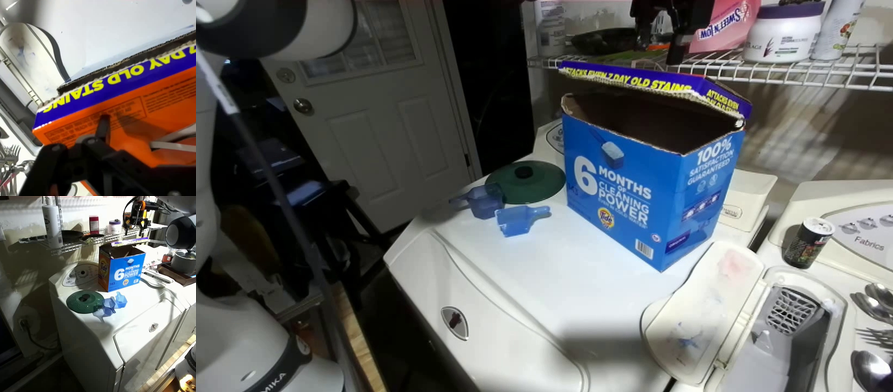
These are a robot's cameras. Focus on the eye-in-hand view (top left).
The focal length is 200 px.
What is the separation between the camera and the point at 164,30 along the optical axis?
45.8 centimetres

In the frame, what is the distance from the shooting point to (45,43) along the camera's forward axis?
18.26 inches

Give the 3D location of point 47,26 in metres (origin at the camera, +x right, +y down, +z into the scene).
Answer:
(-0.112, -0.164, 0.477)

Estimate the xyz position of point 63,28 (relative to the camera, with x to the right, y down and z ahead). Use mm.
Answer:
(-76, -161, 475)

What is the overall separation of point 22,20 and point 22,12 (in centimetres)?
1.8

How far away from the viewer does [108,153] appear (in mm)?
105

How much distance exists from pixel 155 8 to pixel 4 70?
0.398 meters

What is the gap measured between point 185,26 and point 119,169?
18.16 inches

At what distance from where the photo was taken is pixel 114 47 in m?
0.476

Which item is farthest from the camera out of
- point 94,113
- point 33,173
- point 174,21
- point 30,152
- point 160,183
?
point 30,152

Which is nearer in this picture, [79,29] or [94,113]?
[94,113]

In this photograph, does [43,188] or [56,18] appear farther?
[56,18]

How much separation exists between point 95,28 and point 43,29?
0.116m

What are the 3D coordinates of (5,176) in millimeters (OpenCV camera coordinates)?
(-239, 207, 565)

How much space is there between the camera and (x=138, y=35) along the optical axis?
0.466 metres

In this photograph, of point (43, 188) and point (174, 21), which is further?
point (174, 21)

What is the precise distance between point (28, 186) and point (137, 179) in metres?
0.045

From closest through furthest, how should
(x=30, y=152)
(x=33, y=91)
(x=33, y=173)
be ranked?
(x=33, y=173), (x=33, y=91), (x=30, y=152)

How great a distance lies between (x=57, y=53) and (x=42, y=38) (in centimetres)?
4.4

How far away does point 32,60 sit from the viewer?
1.559 feet

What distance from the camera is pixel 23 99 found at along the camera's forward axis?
0.564 metres

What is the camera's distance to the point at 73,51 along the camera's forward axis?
1.590 ft

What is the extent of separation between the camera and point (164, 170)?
0.292 ft
